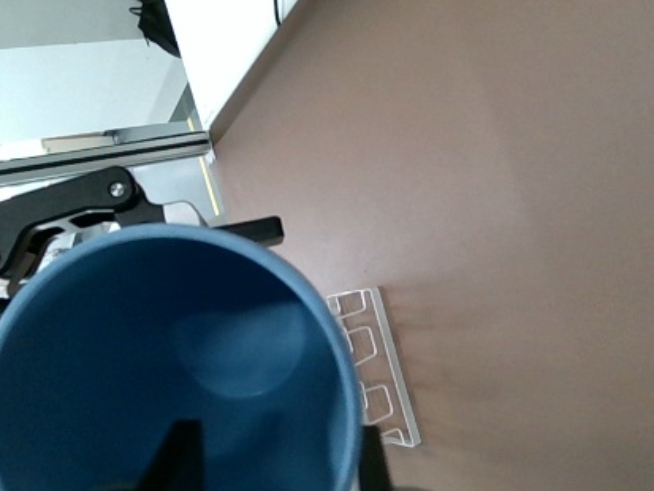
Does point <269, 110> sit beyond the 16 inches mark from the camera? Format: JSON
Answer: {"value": true}
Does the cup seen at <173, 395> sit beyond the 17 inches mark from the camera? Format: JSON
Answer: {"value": false}
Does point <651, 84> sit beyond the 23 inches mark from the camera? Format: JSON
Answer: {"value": false}
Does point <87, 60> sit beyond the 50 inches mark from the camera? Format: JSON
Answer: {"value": true}
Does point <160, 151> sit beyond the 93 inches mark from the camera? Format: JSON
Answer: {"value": false}
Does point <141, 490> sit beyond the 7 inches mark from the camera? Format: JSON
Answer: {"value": false}
